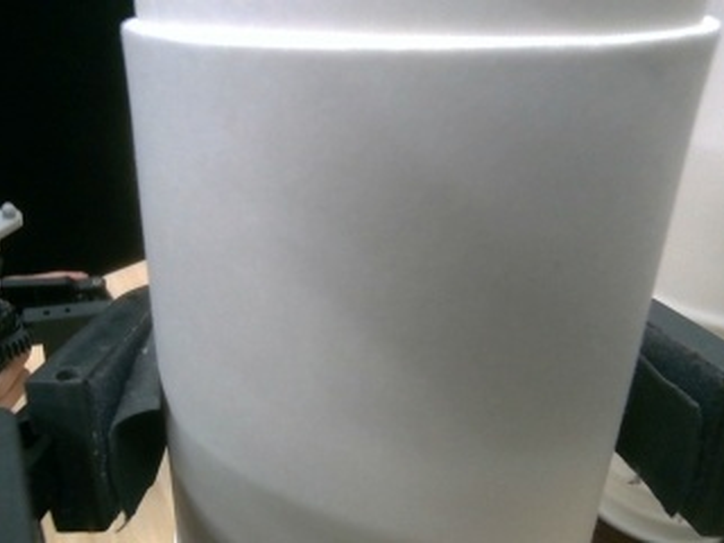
Please tell me the depth of the cup wall at pixel (x=397, y=295) as seen from the camera. 47 mm.
What's the z-distance of point (x=697, y=507) from the camera? 71 mm.
How far away does point (x=231, y=243) sit from the point where this was shot? 49 mm.
Please give distance of the cup wall at pixel (x=397, y=295) from point (x=697, y=507). 58 mm.
Is point (x=573, y=342) nearer to the point the photo was taken from than point (x=650, y=426)? Yes.
